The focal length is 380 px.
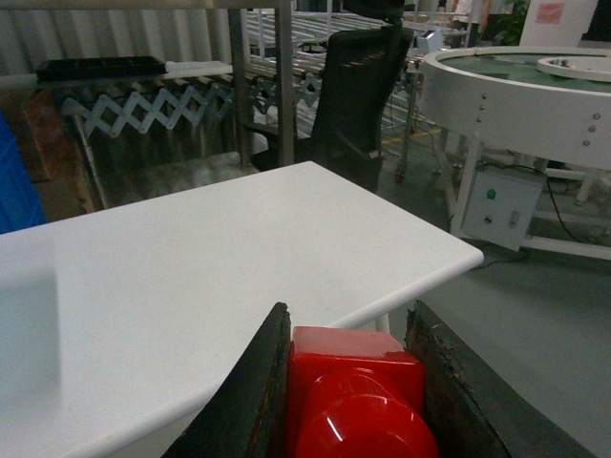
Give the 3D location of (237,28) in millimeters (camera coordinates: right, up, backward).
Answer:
(-268, 767, -1387)

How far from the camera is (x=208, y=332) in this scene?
0.460 m

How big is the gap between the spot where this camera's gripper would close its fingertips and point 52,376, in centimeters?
42.8

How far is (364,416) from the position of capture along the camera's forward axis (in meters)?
0.068

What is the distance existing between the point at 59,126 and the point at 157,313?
3.527 feet

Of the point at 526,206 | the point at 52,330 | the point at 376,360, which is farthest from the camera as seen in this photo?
the point at 526,206

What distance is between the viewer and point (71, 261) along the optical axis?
580 mm

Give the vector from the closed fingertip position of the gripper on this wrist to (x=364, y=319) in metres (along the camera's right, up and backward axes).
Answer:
(0.060, -0.082, -0.394)

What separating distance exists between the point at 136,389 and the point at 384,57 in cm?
135.6

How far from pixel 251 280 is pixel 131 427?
24.2 cm

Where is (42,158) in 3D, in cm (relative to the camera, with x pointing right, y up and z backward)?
(-72.7, 21.7, -103.5)

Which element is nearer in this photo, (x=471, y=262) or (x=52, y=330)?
(x=52, y=330)

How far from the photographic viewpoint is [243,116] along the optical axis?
1.548m

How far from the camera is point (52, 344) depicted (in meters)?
0.438

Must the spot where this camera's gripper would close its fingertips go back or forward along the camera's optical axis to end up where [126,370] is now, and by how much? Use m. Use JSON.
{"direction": "forward", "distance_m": 0.308}

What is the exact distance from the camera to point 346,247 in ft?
2.055

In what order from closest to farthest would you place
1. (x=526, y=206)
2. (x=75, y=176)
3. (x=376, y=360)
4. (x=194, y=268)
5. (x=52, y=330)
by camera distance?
(x=376, y=360)
(x=52, y=330)
(x=194, y=268)
(x=75, y=176)
(x=526, y=206)

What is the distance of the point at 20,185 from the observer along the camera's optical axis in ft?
2.937

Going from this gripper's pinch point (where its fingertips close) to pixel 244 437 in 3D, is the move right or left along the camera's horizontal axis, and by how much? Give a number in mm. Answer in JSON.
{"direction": "left", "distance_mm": 19}

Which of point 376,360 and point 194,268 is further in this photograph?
point 194,268

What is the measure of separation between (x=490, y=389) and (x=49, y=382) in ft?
1.513

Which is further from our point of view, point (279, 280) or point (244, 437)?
point (279, 280)

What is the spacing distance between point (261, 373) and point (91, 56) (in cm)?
237.0

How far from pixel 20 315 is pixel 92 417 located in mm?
209

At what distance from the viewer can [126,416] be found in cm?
36.4

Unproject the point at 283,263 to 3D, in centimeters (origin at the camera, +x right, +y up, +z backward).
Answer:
(-4.3, -3.9, -58.8)

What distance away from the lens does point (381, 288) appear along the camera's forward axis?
537 mm
